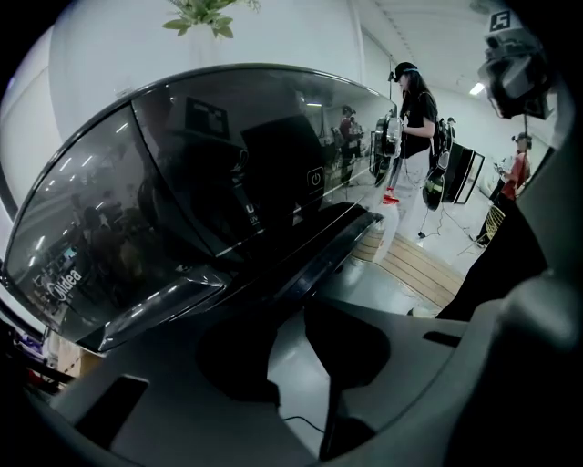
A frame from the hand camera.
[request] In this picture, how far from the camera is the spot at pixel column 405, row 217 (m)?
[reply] From where the picture was taken, the spot at pixel column 405, row 217 is about 1.435 metres away.
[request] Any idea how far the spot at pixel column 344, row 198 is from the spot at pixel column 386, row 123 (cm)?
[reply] The actual distance between the spot at pixel column 344, row 198 and the spot at pixel column 386, row 123 is close to 14.0 centimetres.
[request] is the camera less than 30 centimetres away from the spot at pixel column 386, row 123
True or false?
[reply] True
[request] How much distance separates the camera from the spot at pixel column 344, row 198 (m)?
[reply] From where the picture was taken, the spot at pixel column 344, row 198 is about 0.150 metres away.
